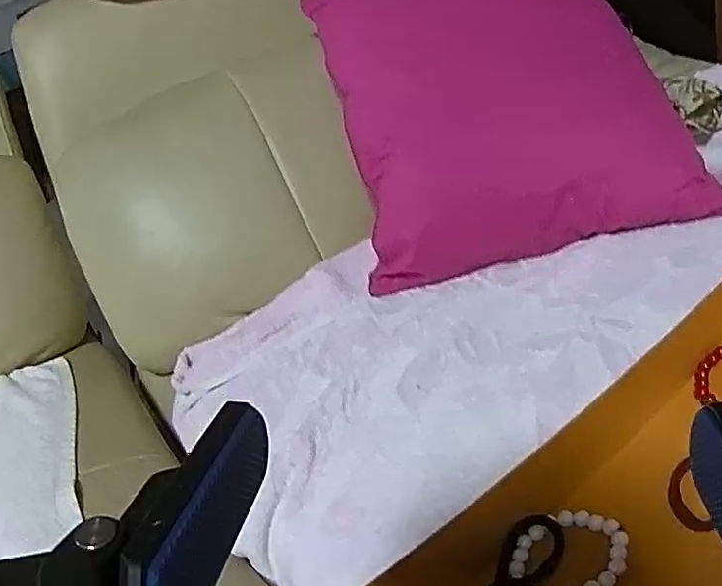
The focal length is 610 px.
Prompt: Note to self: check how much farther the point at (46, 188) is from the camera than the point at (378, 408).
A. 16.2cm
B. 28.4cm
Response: B

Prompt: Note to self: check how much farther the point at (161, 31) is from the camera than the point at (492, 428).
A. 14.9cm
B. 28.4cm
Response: B

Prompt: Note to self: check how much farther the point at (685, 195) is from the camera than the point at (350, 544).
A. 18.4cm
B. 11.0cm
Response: A

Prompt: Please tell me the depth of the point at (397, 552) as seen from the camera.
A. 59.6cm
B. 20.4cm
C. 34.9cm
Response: C

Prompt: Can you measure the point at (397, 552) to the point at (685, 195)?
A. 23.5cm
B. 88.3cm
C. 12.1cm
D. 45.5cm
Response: D

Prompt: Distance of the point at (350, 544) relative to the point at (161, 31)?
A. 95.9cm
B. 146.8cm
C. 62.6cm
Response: C

